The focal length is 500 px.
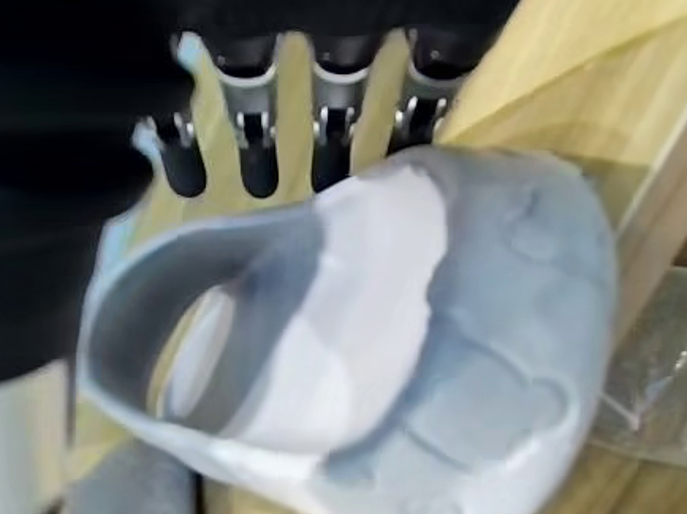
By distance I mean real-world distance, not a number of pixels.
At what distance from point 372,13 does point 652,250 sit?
2.78 inches

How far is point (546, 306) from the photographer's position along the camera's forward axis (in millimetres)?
86

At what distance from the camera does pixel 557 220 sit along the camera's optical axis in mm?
92

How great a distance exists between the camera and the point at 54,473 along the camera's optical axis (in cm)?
7.5

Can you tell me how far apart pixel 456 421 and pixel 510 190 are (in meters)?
0.044

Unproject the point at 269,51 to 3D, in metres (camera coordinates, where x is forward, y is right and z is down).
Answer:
(0.112, -0.017, -0.046)

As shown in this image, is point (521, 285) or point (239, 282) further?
point (239, 282)

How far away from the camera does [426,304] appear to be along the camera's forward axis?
9.1cm

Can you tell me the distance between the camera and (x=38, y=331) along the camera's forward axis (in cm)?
6.1

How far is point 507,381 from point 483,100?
126 millimetres

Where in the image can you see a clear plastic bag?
(684,347)

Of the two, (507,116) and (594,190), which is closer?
(594,190)

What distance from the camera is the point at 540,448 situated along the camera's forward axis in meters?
0.081

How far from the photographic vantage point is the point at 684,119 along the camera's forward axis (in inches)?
3.93

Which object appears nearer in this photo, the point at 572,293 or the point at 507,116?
the point at 572,293

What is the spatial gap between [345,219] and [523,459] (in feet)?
0.243

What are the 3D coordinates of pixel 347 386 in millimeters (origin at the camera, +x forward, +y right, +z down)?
(102, 1, 27)

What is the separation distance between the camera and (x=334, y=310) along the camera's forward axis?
0.123 metres
